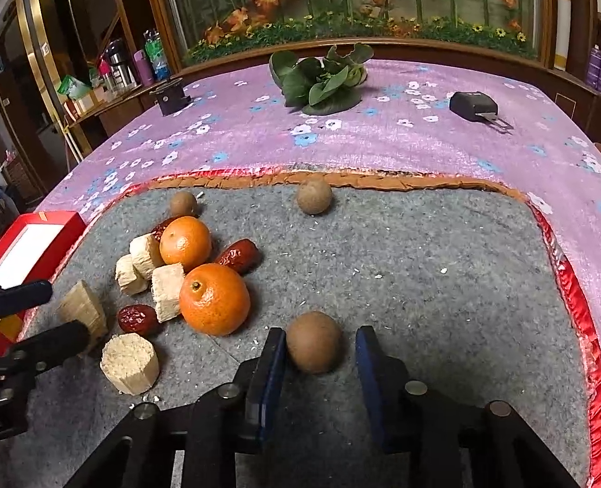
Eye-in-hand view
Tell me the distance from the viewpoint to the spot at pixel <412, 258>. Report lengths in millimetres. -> 148 mm
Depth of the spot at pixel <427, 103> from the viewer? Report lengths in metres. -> 0.32 m
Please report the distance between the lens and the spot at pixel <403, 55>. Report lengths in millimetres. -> 948 mm
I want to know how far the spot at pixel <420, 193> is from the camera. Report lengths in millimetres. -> 175 mm
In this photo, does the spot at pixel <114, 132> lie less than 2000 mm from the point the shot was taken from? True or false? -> True
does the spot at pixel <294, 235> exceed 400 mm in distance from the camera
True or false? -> False
